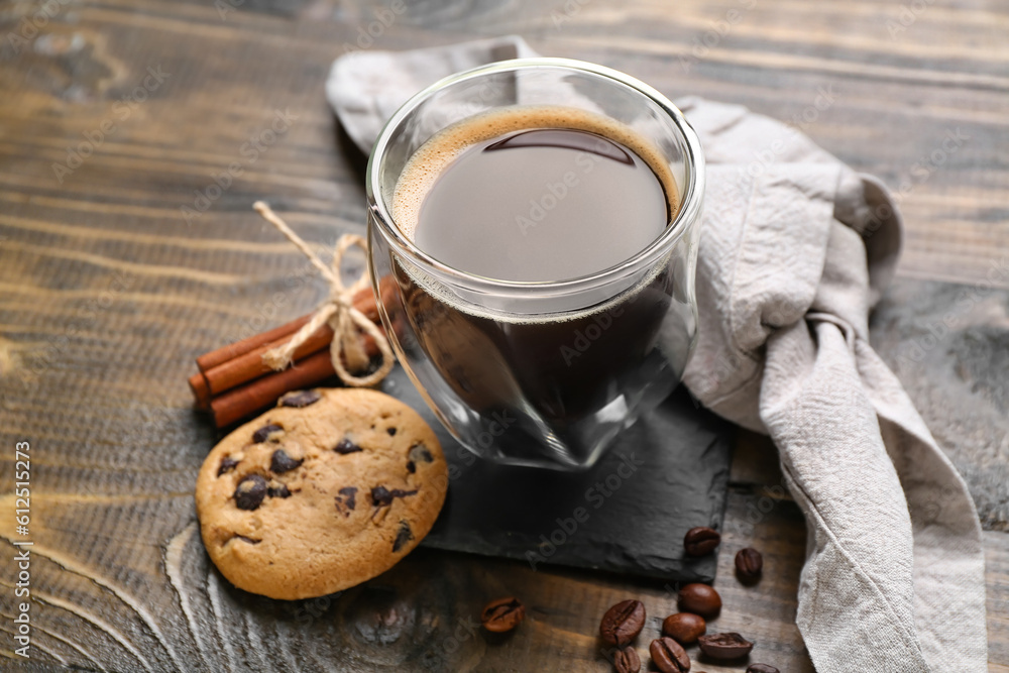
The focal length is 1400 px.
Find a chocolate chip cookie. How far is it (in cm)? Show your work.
Location: (321, 493)
Edge pixels: (204, 540), (438, 445)
Apparent size = √((438 − 204)² + (540 − 445)²) = 253 px
Actual size ≈ 6.8 cm
Distance from the camera = focal length × actual size ÷ apparent size = 1400 × 6.8 ÷ 253 = 37.6 cm
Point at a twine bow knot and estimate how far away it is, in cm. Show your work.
Location: (333, 314)
Edge pixels: (260, 201), (361, 384)
Apparent size = √((361 − 260)² + (384 − 201)²) = 209 px
Actual size ≈ 6.0 cm
Distance from the camera = focal length × actual size ÷ apparent size = 1400 × 6.0 ÷ 209 = 40.2 cm
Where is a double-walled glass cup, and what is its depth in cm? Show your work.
Location: (539, 328)
Edge pixels: (533, 59), (545, 464)
Apparent size = √((545 − 533)² + (464 − 59)²) = 405 px
Actual size ≈ 10.3 cm
Distance from the camera = focal length × actual size ÷ apparent size = 1400 × 10.3 ÷ 405 = 35.6 cm
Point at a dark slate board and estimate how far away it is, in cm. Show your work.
Location: (606, 522)
Edge pixels: (446, 500), (724, 491)
Apparent size = √((724 − 446)² + (500 − 491)²) = 278 px
Actual size ≈ 7.6 cm
Distance from the camera = focal length × actual size ÷ apparent size = 1400 × 7.6 ÷ 278 = 38.3 cm
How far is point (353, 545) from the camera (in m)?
0.366
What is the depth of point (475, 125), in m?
0.365
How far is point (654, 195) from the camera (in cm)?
34.9
